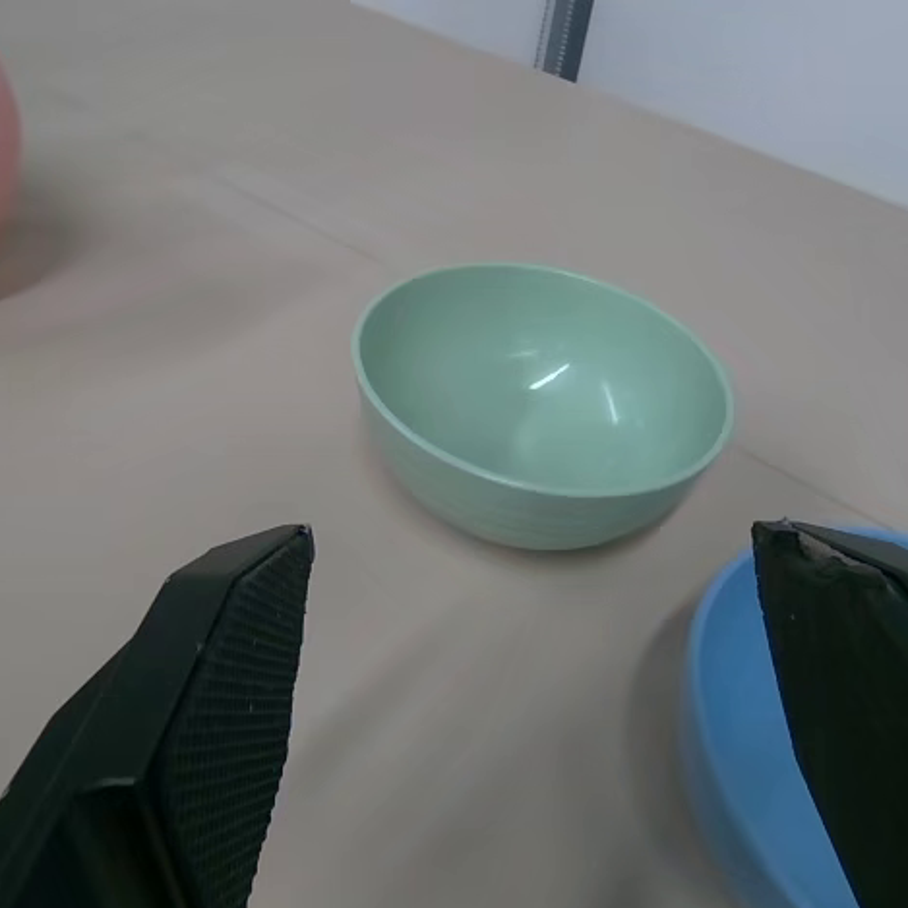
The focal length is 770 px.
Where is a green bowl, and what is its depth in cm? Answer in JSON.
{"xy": [544, 411], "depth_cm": 30.9}
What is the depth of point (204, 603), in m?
0.074
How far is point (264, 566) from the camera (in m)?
0.085
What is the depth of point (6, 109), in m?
0.302
